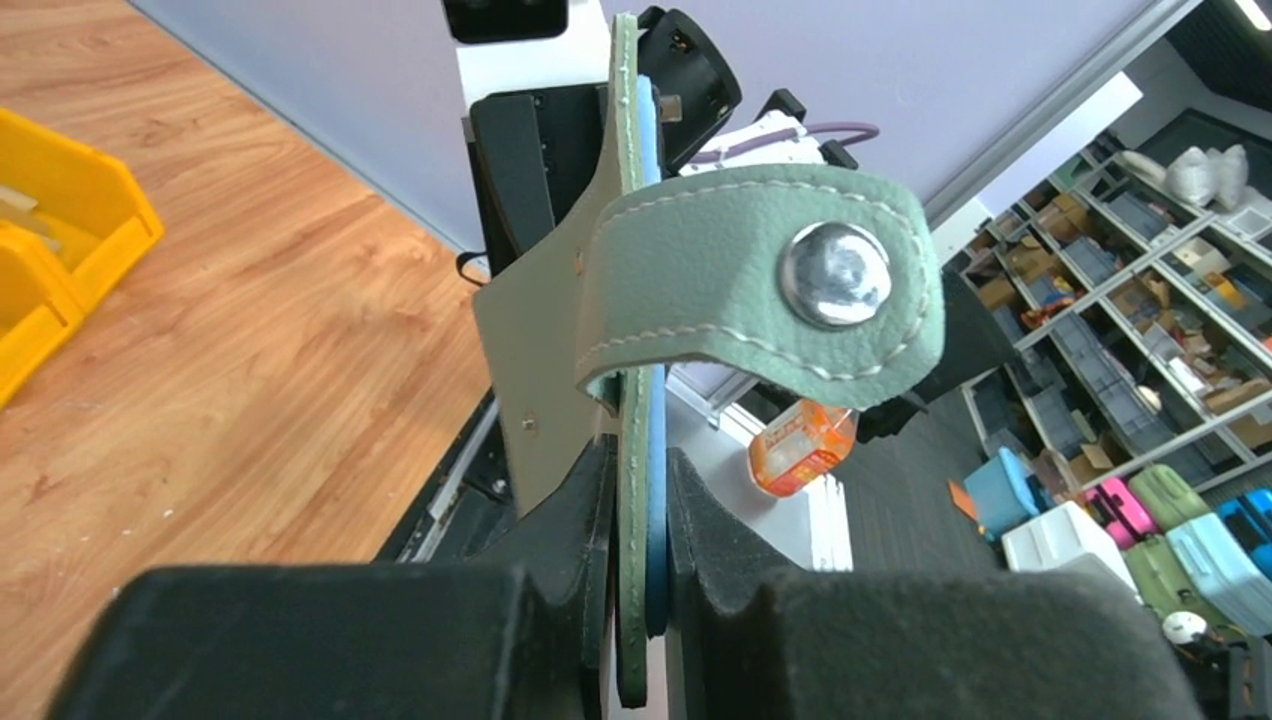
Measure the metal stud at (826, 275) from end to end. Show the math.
True size ≈ 1.2 cm
Opposite edges: (779, 275), (890, 275)
Size in pixels = 890 - 779 = 111 px
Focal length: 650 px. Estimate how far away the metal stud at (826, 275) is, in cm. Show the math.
Depth = focal length * true size / size in pixels = 650 * 1.2 / 111 = 7.0 cm
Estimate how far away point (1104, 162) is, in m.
5.100
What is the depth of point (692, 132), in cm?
30.9
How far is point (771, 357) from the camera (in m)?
0.072
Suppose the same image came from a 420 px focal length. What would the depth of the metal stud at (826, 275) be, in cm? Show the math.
Depth = focal length * true size / size in pixels = 420 * 1.2 / 111 = 4.5 cm
